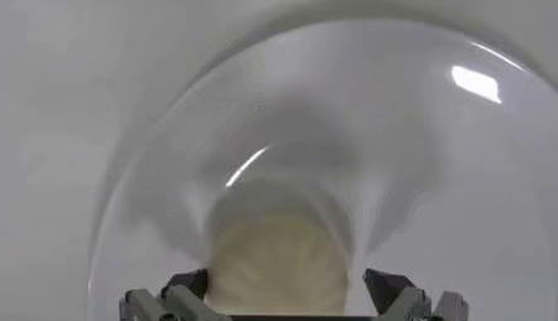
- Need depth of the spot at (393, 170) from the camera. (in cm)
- 24.8 cm
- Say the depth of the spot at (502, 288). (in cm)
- 25.4 cm
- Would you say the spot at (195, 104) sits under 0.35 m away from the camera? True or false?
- true
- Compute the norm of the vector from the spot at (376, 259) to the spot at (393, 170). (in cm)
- 5.5 cm
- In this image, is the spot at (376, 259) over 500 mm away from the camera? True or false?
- false
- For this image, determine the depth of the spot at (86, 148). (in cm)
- 23.8 cm
